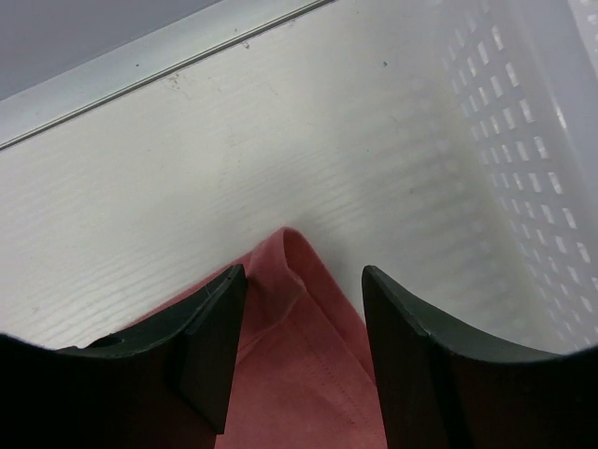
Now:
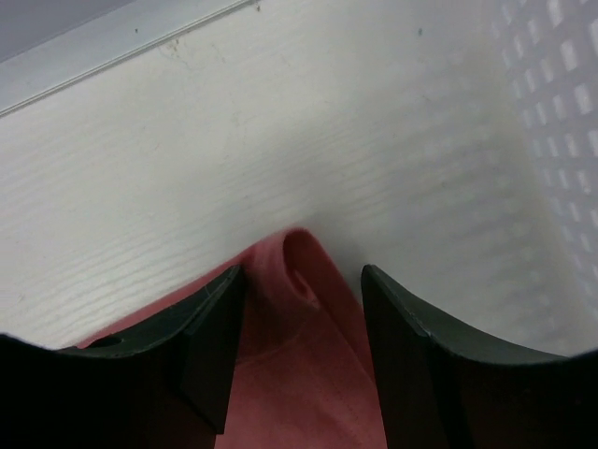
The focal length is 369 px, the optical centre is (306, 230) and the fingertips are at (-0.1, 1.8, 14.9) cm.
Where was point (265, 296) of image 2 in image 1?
[264, 292]
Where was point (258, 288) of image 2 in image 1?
[258, 286]
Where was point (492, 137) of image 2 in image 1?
[449, 149]
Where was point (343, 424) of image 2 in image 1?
[337, 404]
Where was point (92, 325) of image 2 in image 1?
[104, 331]
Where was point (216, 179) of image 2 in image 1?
[215, 193]
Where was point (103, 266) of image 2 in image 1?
[113, 275]
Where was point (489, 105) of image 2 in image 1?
[444, 123]
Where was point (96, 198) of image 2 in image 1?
[106, 214]
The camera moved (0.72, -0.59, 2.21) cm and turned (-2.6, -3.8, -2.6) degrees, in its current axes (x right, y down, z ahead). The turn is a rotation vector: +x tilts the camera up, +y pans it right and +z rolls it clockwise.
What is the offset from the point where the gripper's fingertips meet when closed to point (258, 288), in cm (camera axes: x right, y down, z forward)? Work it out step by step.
In image 1: (258, 286)
Lens distortion: small
With the camera's turn undone = (258, 286) rotated by (2.6, 3.8, 2.6) degrees = (281, 267)
Shift in x = 281 − 258 = 23 px
Pixels from centre = 281 − 306 = -25 px
Depth = (focal length × move right − pixels from centre × move ahead) ÷ shift = (369 × 0.72 − (-25) × 2.21) ÷ 23 = (265.68 − (-55.25)) ÷ 23 = 320.93 ÷ 23 = 14.0 cm
Right of the camera = (x − centre x) × depth ÷ focal length = (258 − 306) × 14.0 ÷ 369 = -1.8 cm
Down from the camera = (y − centre y) × depth ÷ focal length = (288 − 230) × 14.0 ÷ 369 = 2.2 cm
Offset = (right, down, depth) − fingertips = (-1.8, 2.2, 14.0) − (-0.1, 1.8, 14.9) = (-1.7, 0.4, -0.9) cm
Between the fingers? yes
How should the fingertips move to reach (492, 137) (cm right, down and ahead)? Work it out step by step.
In image 1: (449, 149)
Lens distortion: small
With the camera's turn undone = (449, 149) rotated by (2.6, 3.8, 2.6) degrees = (484, 136)
Shift in x = 484 − 492 = -8 px, too small to triangulate
Depth ≈ 14.8 cm
Right of the camera ≈ 7.6 cm
Down from the camera ≈ -3.8 cm
Offset = (right, down, depth) − fingertips = (7.6, -3.8, 14.8) − (-0.1, 1.8, 14.9) = (7.7, -5.6, -0.1) cm
Between the fingers? no
